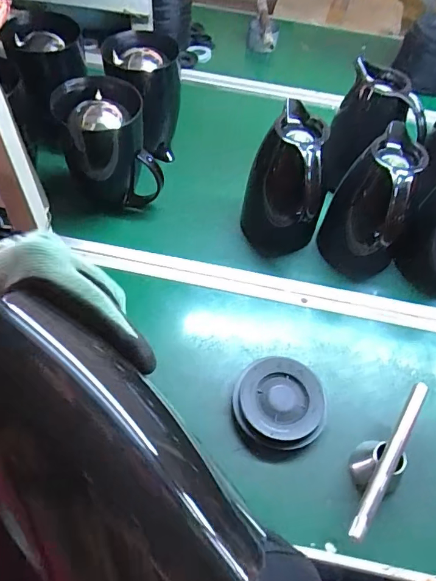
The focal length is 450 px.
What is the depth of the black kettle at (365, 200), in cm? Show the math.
Edge pixels: (405, 123), (343, 275)
Real size: about 24.6 cm
Size in pixels = sqrt((405 - 343)^2 + (275 - 123)^2) = 164 px
Depth = focal length * real size / size in pixels = 450 * 24.6 / 164 = 67.5 cm
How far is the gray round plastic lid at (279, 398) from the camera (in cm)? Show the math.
Edge pixels: (279, 357), (279, 450)
Real size: about 12.3 cm
Size in pixels = 450 - 357 = 93 px
Depth = focal length * real size / size in pixels = 450 * 12.3 / 93 = 59.5 cm
